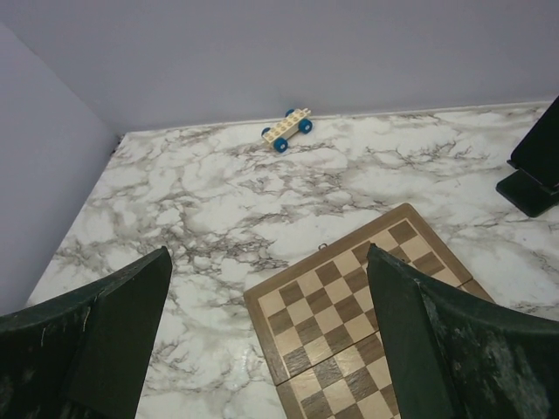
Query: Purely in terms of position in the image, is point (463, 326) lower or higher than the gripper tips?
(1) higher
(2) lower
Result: (2)
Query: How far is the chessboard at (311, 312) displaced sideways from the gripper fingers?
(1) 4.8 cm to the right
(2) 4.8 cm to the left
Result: (1)
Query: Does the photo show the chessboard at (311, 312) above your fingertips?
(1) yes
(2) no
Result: (2)
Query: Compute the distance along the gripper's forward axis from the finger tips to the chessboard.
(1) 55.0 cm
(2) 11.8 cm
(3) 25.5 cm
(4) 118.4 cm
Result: (2)
